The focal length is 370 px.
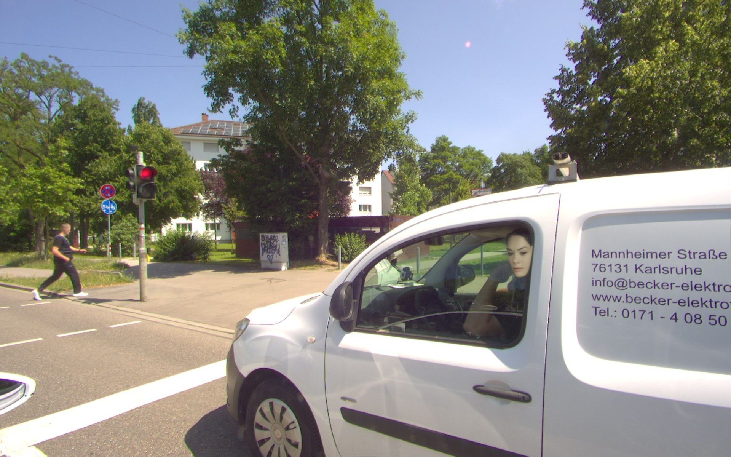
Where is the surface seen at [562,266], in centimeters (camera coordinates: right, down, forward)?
(78, 12, 148)

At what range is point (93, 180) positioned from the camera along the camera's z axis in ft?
107

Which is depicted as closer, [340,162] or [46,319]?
[46,319]

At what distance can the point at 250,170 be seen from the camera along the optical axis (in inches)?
619

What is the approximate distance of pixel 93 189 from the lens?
3260cm

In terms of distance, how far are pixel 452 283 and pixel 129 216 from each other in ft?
93.4

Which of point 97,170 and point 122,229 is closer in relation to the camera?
point 122,229

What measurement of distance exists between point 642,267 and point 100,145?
132 ft

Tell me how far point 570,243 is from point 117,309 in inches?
351

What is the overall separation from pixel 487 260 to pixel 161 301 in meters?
8.71

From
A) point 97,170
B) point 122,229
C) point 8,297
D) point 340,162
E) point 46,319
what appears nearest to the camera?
point 46,319

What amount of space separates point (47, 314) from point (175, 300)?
7.45 feet

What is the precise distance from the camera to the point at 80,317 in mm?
7194

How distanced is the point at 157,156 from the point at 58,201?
10.8 meters

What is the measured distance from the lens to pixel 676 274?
1340 millimetres

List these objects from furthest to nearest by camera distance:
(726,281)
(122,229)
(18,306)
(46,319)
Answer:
(122,229), (18,306), (46,319), (726,281)

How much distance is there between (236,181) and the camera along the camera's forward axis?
55.7 feet

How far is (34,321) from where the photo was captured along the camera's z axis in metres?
6.80

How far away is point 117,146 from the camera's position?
3387 centimetres

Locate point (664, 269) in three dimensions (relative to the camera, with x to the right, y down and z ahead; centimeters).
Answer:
(110, 12, 137)

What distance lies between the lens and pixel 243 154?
54.1ft

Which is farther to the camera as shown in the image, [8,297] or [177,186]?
[177,186]

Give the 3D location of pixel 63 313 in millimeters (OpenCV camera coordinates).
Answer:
(-6088, 1515, 7509)
